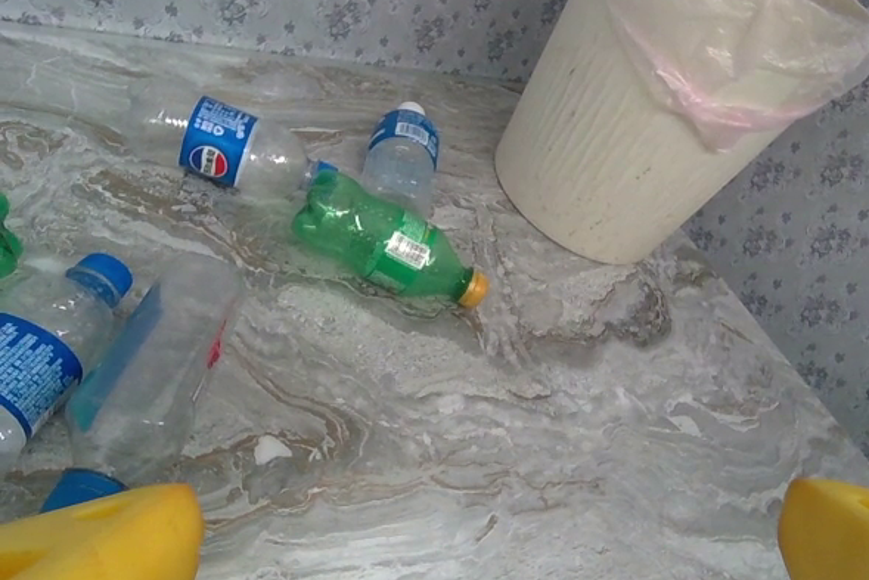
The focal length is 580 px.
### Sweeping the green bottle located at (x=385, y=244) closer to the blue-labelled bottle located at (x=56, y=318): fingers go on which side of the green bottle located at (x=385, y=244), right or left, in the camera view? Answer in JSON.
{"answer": "right"}

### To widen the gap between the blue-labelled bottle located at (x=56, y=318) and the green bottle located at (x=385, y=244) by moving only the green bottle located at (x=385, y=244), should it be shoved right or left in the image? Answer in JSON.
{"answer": "right"}

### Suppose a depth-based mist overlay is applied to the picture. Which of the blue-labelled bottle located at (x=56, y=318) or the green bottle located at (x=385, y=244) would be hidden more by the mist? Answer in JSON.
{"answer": "the green bottle"}

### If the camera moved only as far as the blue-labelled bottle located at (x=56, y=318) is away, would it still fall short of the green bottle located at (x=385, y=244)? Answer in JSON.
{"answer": "yes"}

